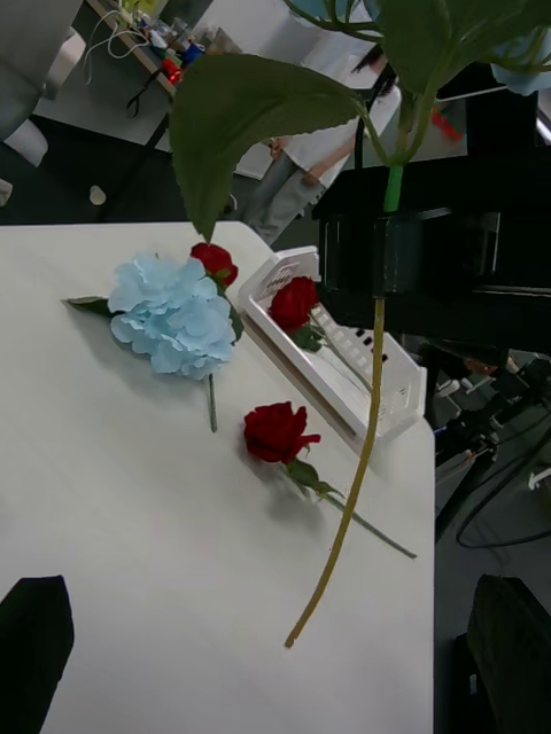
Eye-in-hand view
* **line length the spot at (56, 381) to the spot at (398, 376) (cm):** 72
* **viewer distance to the spot at (380, 618) (cm):** 53
* **the spot at (331, 380) ↔ the spot at (352, 352) distance (cm):** 16
